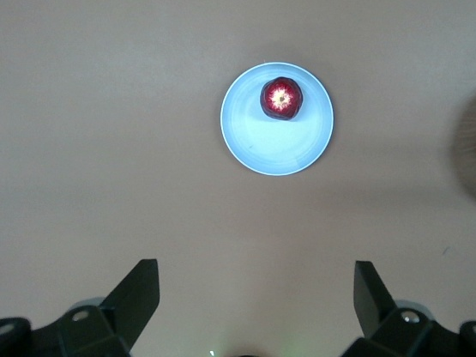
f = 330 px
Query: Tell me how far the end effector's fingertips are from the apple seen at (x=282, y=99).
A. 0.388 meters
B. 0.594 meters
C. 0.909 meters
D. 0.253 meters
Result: A
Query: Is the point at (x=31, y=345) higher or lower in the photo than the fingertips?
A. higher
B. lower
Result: B
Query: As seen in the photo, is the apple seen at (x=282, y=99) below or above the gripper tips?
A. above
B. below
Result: A
